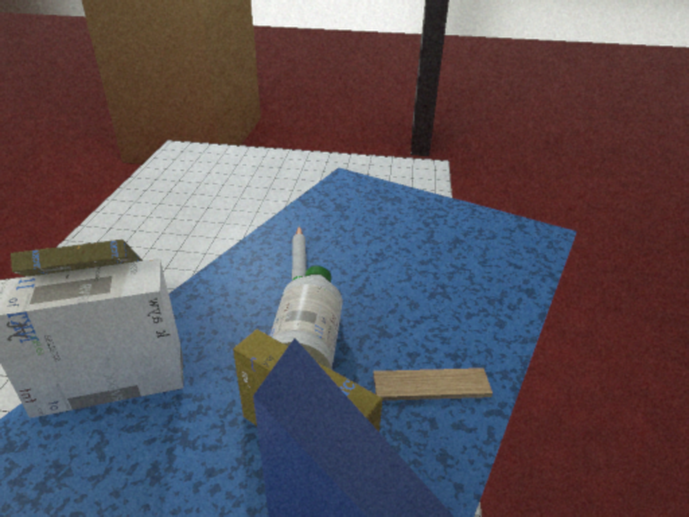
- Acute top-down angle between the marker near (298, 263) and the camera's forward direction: 5°
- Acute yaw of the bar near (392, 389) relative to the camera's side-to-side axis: 3°
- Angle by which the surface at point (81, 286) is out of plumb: 90°
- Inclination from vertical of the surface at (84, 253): 46°
